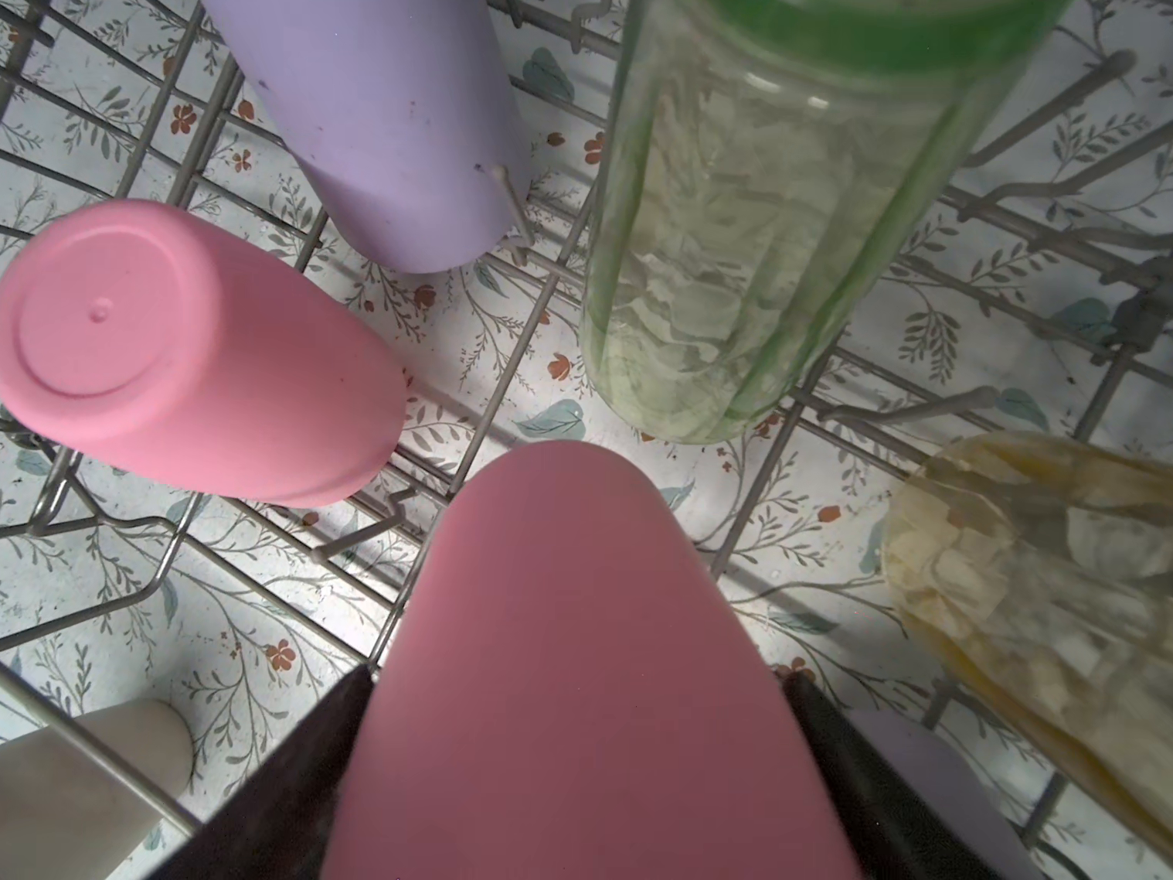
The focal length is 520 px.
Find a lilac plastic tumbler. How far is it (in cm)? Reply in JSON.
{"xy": [360, 40], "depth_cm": 11.8}
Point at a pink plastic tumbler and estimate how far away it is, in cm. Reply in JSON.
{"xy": [169, 353], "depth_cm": 11.9}
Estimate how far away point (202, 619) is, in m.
0.271
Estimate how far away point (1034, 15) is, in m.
0.064
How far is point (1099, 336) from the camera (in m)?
0.212
